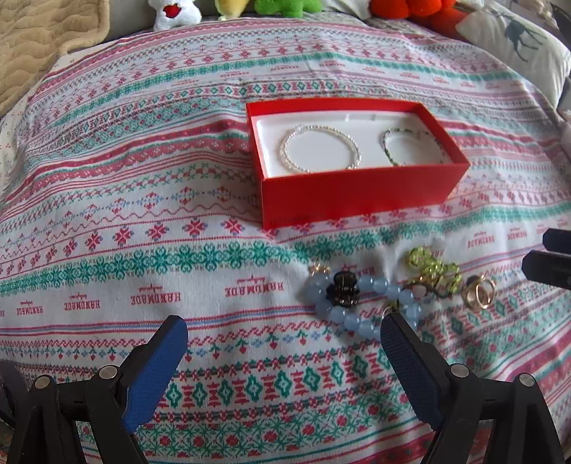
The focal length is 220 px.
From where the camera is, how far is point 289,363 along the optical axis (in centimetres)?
15.5

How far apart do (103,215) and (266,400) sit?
0.190 meters

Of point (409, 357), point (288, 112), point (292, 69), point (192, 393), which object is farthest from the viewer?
point (292, 69)

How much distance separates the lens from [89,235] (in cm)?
17.1

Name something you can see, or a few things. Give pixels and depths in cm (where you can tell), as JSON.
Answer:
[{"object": "green-and-dark bracelet", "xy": [410, 146]}, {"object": "green bead bracelet", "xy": [433, 267]}, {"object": "pearl bracelet", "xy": [320, 148]}, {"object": "red box", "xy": [360, 196], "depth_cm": 19.3}, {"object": "blue bead bracelet", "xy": [360, 303]}]

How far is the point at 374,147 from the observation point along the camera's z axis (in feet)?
0.695

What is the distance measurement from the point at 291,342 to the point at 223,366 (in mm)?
47

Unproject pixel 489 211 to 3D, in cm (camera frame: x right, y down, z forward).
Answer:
(21.9, -3.1, 21.5)

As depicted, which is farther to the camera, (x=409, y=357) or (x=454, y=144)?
(x=454, y=144)

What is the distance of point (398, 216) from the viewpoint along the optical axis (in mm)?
213

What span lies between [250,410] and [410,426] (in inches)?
4.28

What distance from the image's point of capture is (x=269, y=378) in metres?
0.149

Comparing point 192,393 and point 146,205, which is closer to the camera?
point 192,393

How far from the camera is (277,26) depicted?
0.353 metres

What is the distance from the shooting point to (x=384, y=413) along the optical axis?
135 millimetres

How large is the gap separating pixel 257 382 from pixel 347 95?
0.320 metres

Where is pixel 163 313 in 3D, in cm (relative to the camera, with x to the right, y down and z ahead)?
(-8.5, 5.1, 16.1)

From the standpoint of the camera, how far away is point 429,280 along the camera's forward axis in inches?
7.25
